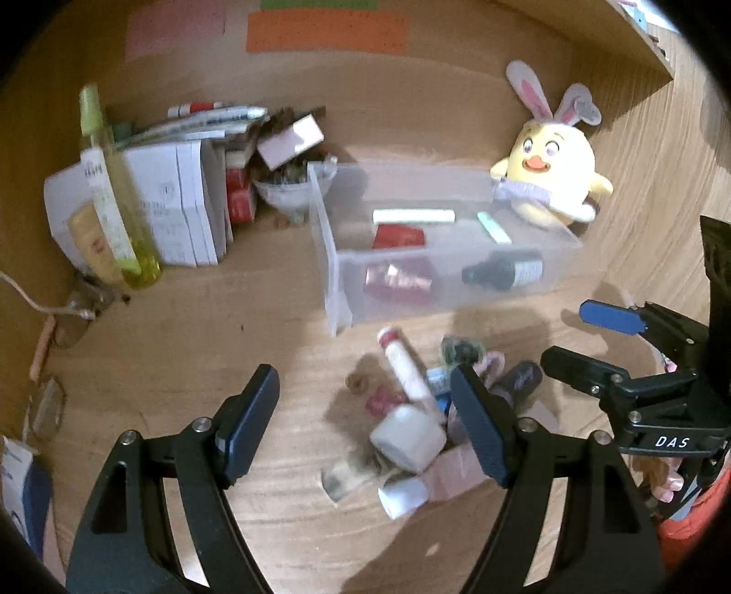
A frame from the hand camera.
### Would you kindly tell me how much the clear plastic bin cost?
The photo can't show its price.

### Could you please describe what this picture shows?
Black gripper fingers reach over a wooden tabletop with a pile of small bottles and other items, in front of a clear plastic bin, a plush toy, a bottle and some papers.

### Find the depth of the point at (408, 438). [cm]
around 13.0 cm

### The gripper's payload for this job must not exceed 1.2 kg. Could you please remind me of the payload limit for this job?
1.2 kg.

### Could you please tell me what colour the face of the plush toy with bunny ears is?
Yellow.

